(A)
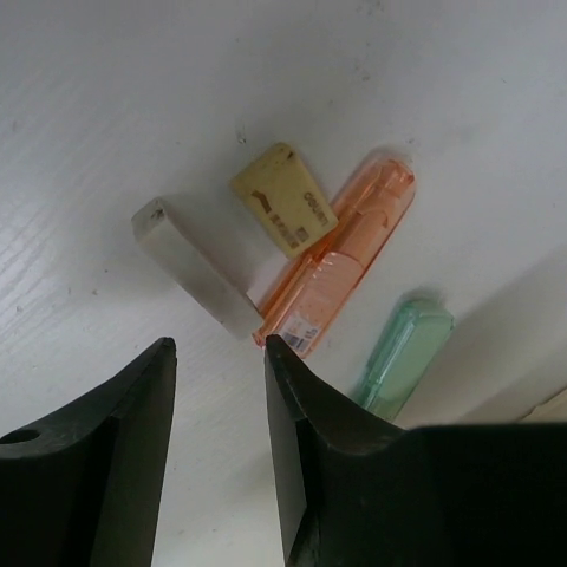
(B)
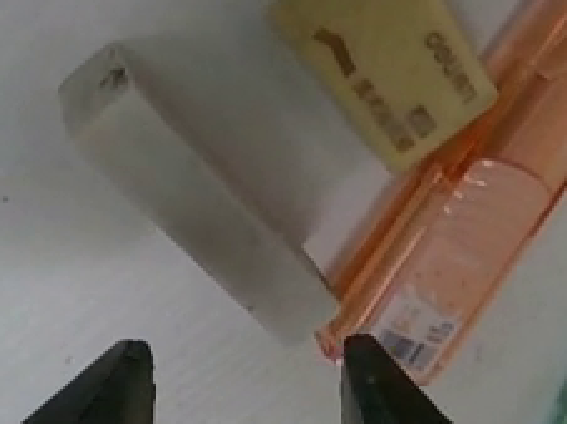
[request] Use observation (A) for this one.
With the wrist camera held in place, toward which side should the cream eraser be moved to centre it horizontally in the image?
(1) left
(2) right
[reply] 2
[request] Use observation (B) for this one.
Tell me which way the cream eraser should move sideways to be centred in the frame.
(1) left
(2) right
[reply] 2
